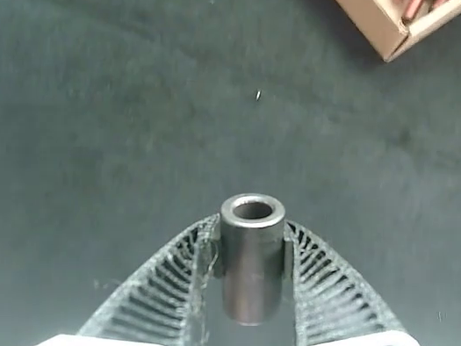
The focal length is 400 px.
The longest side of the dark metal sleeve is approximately 4 cm.
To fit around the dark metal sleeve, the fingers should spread 2 cm.
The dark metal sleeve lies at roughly 12 cm from the camera.
